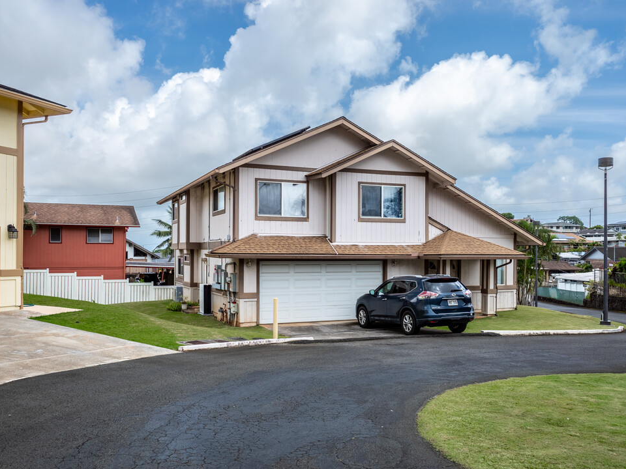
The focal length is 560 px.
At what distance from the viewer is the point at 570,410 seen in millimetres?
7367

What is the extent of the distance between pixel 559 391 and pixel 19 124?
16.4 metres

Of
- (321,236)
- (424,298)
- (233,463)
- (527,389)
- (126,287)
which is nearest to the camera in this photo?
(233,463)

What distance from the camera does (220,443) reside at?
244 inches

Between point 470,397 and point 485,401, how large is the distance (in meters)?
0.32

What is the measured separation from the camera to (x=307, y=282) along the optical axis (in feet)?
65.9

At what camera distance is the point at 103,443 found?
6.14 meters

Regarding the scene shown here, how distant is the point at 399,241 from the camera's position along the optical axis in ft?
70.7

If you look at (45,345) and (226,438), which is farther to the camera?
(45,345)

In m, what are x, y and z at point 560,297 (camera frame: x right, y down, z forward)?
(20.68, 5.25, 46.45)

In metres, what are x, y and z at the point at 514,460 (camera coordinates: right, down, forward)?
(1.98, 2.23, 5.47)

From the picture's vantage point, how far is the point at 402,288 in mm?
17188

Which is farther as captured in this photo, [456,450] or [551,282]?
[551,282]

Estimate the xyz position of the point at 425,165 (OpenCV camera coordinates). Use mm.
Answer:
(4350, -2686, 21544)

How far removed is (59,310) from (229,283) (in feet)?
17.9

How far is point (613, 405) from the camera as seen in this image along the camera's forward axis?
7.61 m

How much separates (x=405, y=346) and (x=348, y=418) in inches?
282

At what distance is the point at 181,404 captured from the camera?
783 centimetres

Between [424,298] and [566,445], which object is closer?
[566,445]

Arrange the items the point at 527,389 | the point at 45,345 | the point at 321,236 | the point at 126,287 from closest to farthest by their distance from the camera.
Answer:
the point at 527,389
the point at 45,345
the point at 321,236
the point at 126,287

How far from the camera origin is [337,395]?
8528 mm

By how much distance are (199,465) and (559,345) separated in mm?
11903

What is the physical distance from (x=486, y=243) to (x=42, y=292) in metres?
21.1
